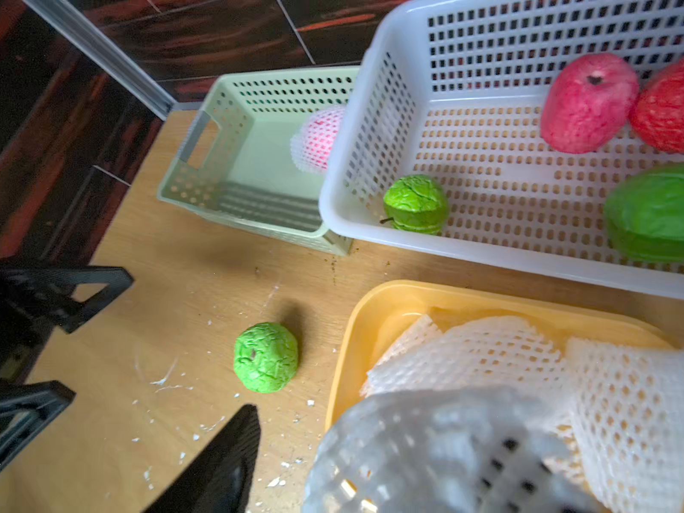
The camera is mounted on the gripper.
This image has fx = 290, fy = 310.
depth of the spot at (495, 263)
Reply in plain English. The spot at (495, 263) lies at roughly 0.192 m from the camera.
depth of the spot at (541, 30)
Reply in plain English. The spot at (541, 30) lies at roughly 0.276 m from the camera.
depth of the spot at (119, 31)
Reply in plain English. The spot at (119, 31) lies at roughly 0.548 m from the camera.
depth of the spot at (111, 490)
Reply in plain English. The spot at (111, 490) lies at roughly 0.396 m from the camera.
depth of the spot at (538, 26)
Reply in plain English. The spot at (538, 26) lies at roughly 0.275 m from the camera.
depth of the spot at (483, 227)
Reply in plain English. The spot at (483, 227) lies at roughly 0.299 m from the camera.
